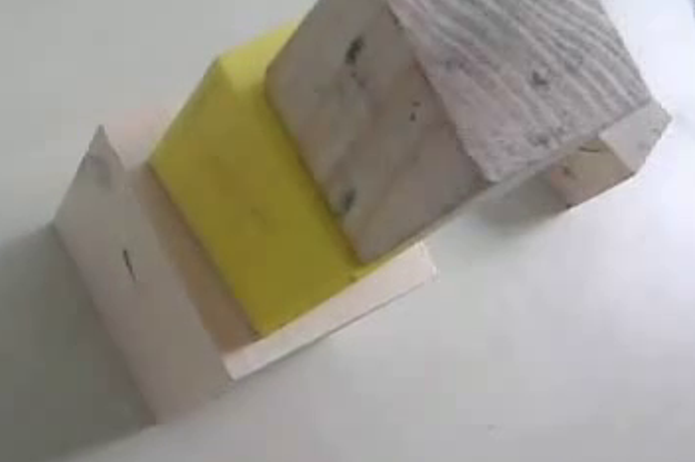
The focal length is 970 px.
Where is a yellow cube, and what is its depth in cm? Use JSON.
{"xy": [226, 160], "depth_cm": 23.6}
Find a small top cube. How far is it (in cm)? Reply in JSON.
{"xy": [459, 62], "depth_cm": 17.6}
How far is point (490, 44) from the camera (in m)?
0.180
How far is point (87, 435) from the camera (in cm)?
32.5
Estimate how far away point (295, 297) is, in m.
0.242
